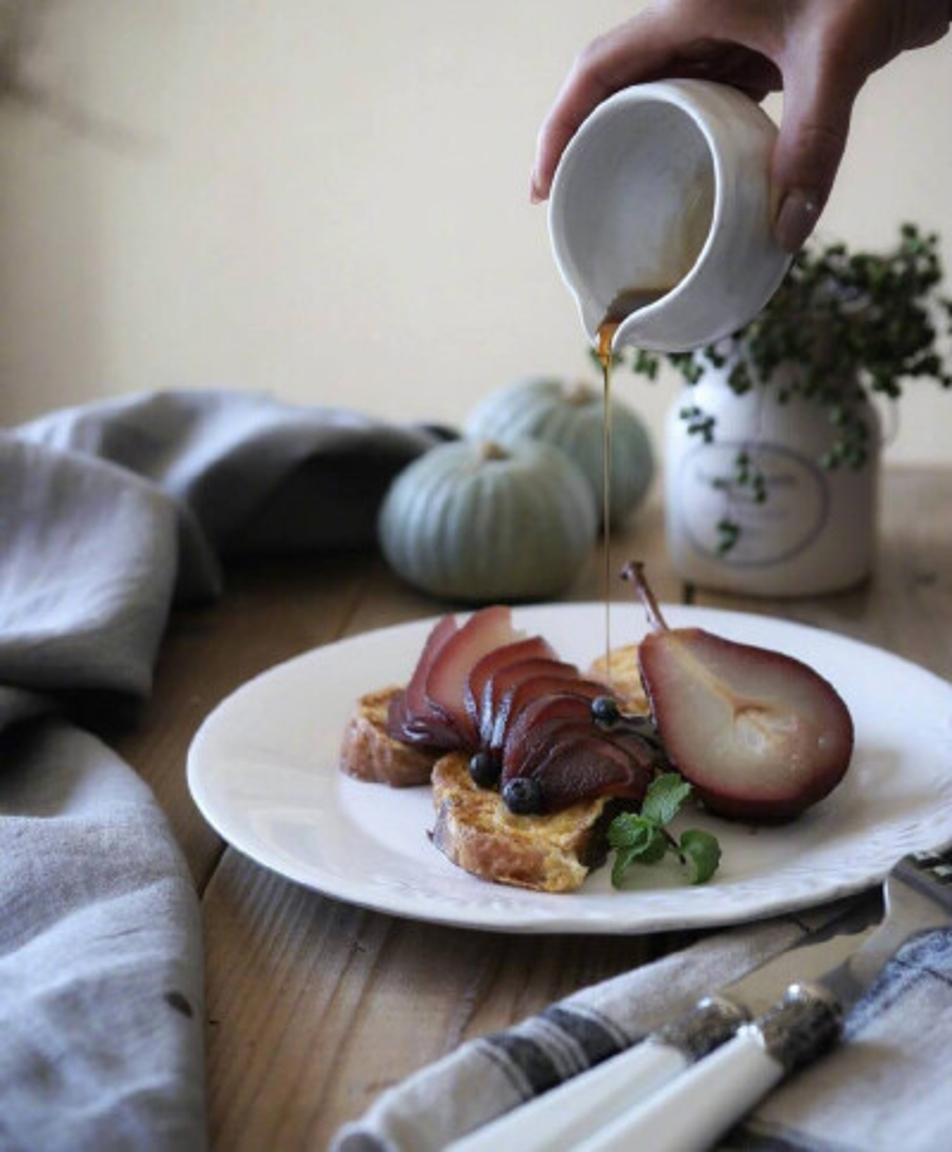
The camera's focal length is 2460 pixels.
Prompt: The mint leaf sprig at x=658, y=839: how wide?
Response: Maybe 3.5 cm.

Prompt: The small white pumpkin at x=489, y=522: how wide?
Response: Maybe 8.8 cm.

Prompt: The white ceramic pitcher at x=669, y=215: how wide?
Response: Maybe 6.8 cm.

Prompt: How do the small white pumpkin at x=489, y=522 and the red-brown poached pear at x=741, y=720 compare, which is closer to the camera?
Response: I'd say the red-brown poached pear.

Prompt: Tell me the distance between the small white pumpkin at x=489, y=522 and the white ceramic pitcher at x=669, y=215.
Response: I'd say 24.8 cm.

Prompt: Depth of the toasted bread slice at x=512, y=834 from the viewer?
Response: 71.0 cm or so.

